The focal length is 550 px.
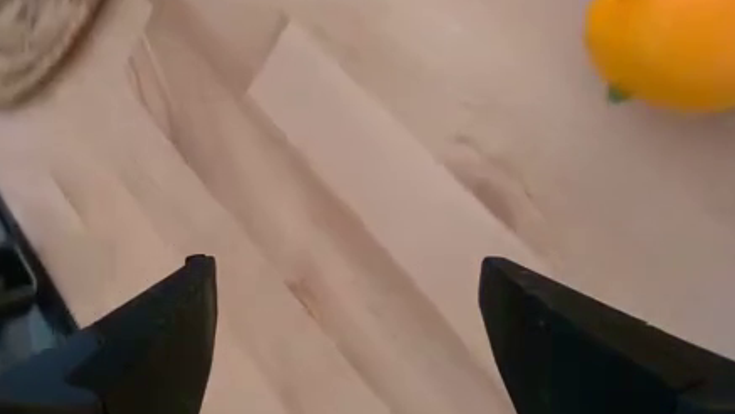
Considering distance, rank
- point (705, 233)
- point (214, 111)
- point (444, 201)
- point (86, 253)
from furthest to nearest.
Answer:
point (86, 253), point (214, 111), point (444, 201), point (705, 233)

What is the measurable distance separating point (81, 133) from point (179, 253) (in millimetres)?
106

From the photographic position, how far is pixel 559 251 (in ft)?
0.65

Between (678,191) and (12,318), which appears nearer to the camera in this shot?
(678,191)

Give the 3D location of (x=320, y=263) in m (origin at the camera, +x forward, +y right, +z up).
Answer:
(0.244, -0.022, -0.025)

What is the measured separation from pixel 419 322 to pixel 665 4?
14.0 centimetres

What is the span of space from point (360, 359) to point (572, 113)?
0.427ft

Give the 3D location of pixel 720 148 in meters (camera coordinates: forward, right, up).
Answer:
(0.174, 0.104, 0.018)

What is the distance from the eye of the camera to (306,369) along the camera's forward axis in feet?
0.83

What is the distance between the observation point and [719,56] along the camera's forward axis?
0.13 m

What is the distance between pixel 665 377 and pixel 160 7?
282 mm

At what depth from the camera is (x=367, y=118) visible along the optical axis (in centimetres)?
22.6

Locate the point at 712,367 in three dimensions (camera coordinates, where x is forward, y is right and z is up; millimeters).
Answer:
(69, 40, -19)

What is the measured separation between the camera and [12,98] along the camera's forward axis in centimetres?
33.4

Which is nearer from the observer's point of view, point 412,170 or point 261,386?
point 412,170

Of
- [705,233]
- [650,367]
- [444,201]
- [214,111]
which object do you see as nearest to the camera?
[650,367]

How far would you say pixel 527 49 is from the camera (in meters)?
0.20

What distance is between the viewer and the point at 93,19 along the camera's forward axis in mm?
299

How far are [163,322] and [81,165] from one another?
289 mm

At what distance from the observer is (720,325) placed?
179 mm

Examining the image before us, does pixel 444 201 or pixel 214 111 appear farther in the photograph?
pixel 214 111

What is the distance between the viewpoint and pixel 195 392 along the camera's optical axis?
88 mm

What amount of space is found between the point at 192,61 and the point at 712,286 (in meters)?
0.23
